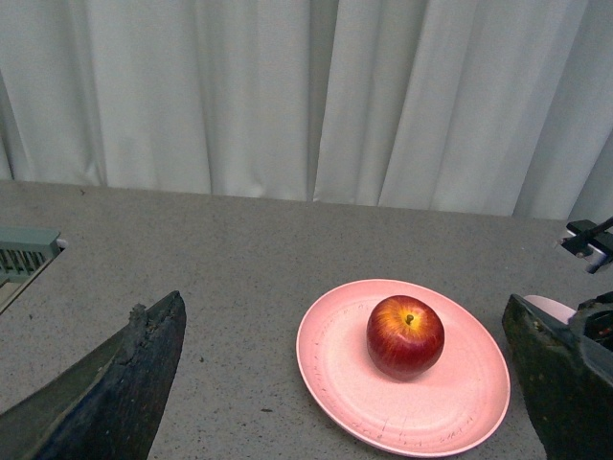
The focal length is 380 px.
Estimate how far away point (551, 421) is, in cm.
8.2
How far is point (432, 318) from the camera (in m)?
0.391
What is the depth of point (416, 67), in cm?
59.1
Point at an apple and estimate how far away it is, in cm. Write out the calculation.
Position in the image: (405, 331)
Edges: (368, 320), (439, 356)
Span in pixels = √((439 - 368)² + (356 - 320)²) = 80 px
Physical span ≈ 7.7 cm
Depth = focal length × physical span / span in pixels = 380 × 7.7 / 80 = 36.6 cm
